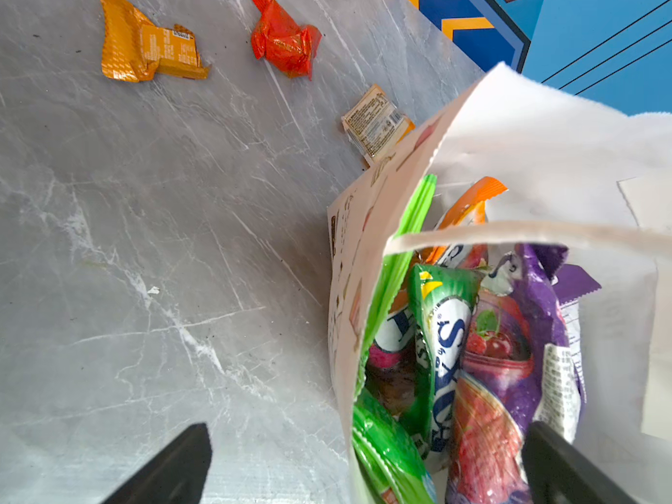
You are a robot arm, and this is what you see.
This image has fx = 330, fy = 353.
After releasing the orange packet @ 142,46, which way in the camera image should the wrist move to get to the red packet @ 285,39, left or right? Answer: right
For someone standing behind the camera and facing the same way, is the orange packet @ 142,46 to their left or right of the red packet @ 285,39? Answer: left
